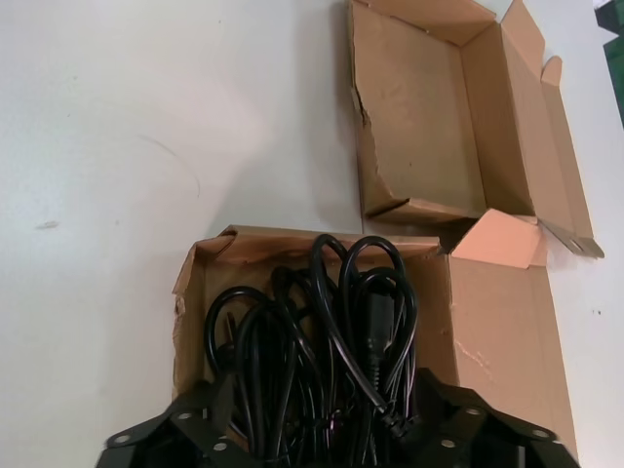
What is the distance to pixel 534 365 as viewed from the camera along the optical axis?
0.369 meters

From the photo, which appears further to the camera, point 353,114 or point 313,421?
point 353,114

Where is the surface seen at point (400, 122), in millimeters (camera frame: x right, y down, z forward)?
(86, -113, 380)

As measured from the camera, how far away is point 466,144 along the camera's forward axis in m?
0.423

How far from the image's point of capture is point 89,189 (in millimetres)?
240

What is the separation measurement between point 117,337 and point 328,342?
127 mm

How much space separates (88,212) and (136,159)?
0.047 meters

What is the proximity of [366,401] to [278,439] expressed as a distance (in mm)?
54

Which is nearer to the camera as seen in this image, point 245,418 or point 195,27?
point 245,418

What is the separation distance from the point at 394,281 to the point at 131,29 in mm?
260

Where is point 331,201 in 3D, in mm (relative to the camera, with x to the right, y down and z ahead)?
(15, -29, 324)

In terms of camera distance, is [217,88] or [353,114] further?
[353,114]

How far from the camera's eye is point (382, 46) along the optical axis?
39.3 cm

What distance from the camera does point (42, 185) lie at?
0.228 metres

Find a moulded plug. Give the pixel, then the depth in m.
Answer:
[375, 343], 0.228 m

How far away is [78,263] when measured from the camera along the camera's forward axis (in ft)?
0.746

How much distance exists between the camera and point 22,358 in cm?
20.5

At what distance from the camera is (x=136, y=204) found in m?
0.250
